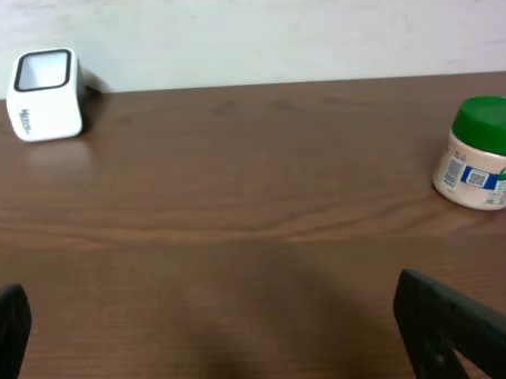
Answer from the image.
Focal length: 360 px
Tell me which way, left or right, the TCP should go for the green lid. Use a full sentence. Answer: Relative to my fingers, the green lid is on my right.
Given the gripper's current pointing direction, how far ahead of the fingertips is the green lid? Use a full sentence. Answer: The approach-axis offset between the TCP and the green lid is 205 mm.
